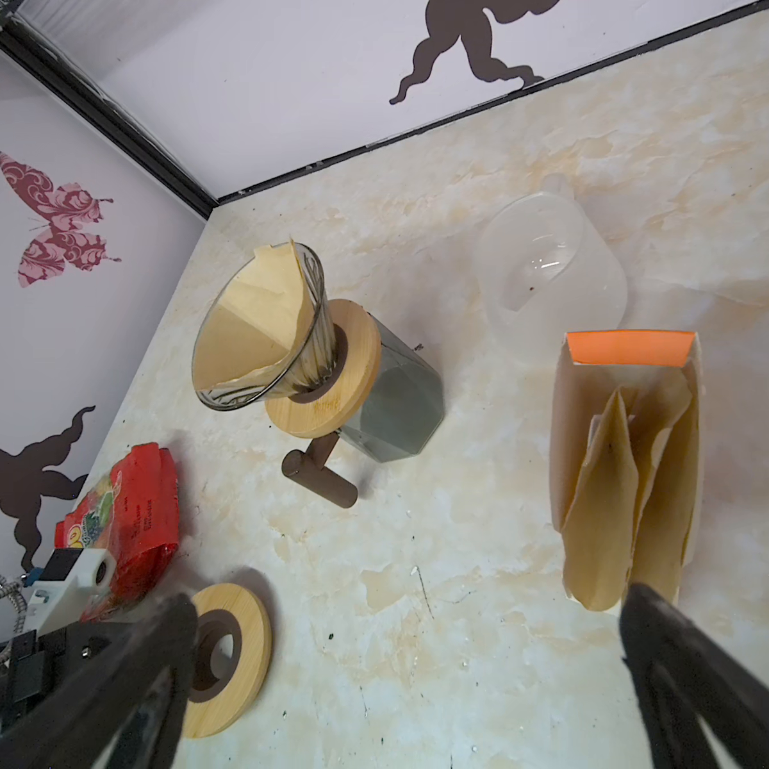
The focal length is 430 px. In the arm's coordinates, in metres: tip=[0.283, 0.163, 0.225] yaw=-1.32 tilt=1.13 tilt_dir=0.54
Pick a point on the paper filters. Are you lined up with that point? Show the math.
Paper filters: at (608, 498)
Going straight down, the gripper lands at: (592, 644)
Offset right in the picture ≈ 0.035 m
Offset up in the picture ≈ 0.050 m
Picture right, in the arm's axes = (cos(yaw), sin(yaw)) = (cos(-1.32), sin(-1.32)) = (0.248, -0.969)
Picture up, in the arm's axes = (-sin(yaw), cos(yaw)) = (0.969, 0.248)
Move = offset right × picture right + offset up × picture up = 0.035 × (0.248, -0.969) + 0.050 × (0.969, 0.248) = (0.057, -0.022) m
New position = tip + move = (0.283, 0.163) + (0.057, -0.022) = (0.340, 0.141) m
Length of the move = √(0.057² + (-0.022)²) = 0.061 m
Lined up (within 0.02 m)? 0.061 ≥ 0.02, so no
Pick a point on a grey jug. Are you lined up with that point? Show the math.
Grey jug: at (402, 413)
Going straight down, the gripper lands at: (592, 644)
Offset right in the picture ≈ -0.095 m
Offset up in the picture ≈ 0.141 m
Picture right, in the arm's axes = (cos(yaw), sin(yaw)) = (cos(-1.32), sin(-1.32)) = (0.248, -0.969)
Picture up, in the arm's axes = (-sin(yaw), cos(yaw)) = (0.969, 0.248)
Move = offset right × picture right + offset up × picture up = -0.095 × (0.248, -0.969) + 0.141 × (0.969, 0.248) = (0.113, 0.127) m
New position = tip + move = (0.283, 0.163) + (0.113, 0.127) = (0.396, 0.290) m
Length of the move = √(0.113² + 0.127²) = 0.170 m
Lined up (within 0.02 m)? 0.170 ≥ 0.02, so no
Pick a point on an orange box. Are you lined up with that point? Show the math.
Orange box: at (626, 348)
Going straight down, the gripper lands at: (592, 644)
Offset right in the picture ≈ 0.060 m
Offset up in the picture ≈ 0.102 m
Picture right, in the arm's axes = (cos(yaw), sin(yaw)) = (cos(-1.32), sin(-1.32)) = (0.248, -0.969)
Picture up, in the arm's axes = (-sin(yaw), cos(yaw)) = (0.969, 0.248)
Move = offset right × picture right + offset up × picture up = 0.060 × (0.248, -0.969) + 0.102 × (0.969, 0.248) = (0.114, -0.033) m
New position = tip + move = (0.283, 0.163) + (0.114, -0.033) = (0.397, 0.130) m
Length of the move = √(0.114² + (-0.033)²) = 0.119 m
Lined up (within 0.02 m)? 0.119 ≥ 0.02, so no
